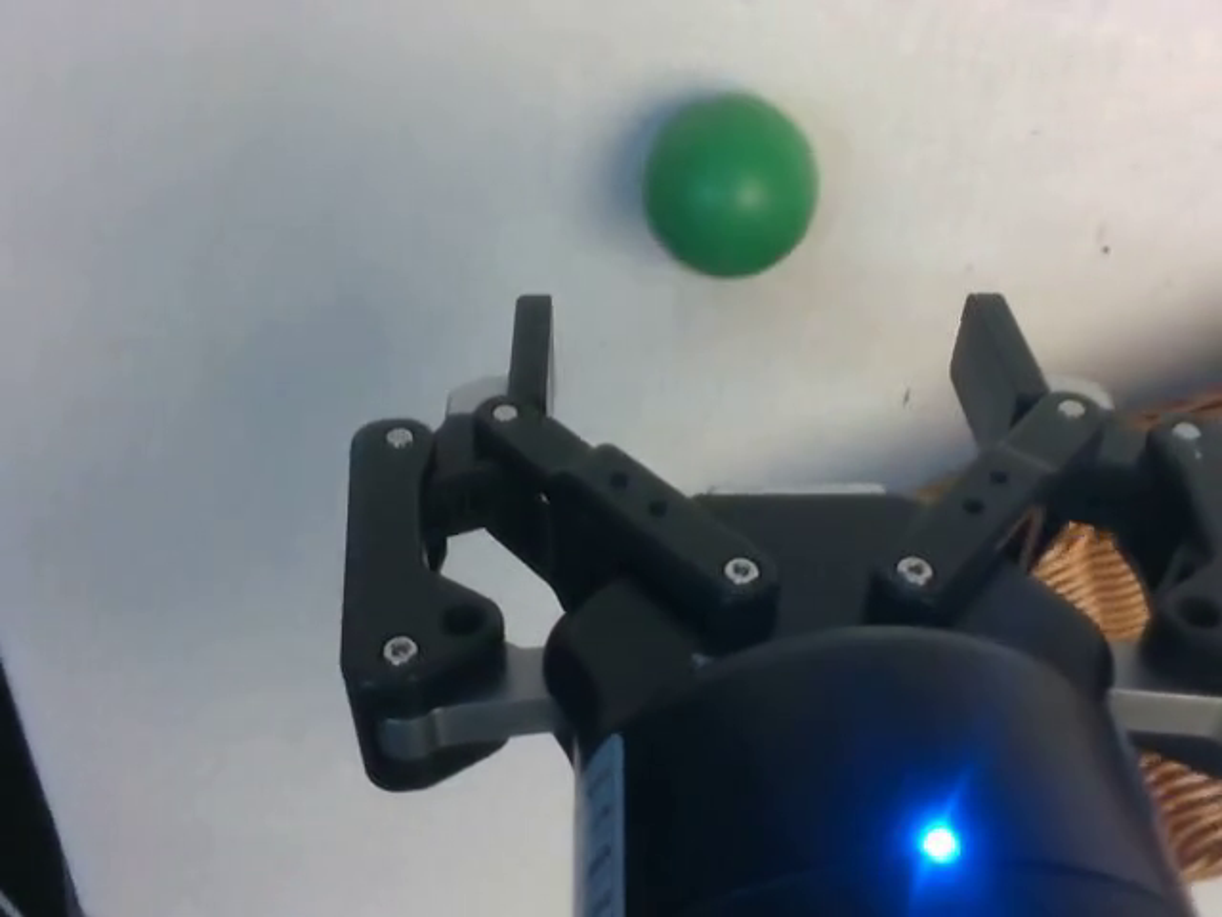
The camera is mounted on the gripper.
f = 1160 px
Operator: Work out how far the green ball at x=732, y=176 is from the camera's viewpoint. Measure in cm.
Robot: It's roughly 26.6 centimetres from the lens.
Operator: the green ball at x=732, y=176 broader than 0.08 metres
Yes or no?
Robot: no
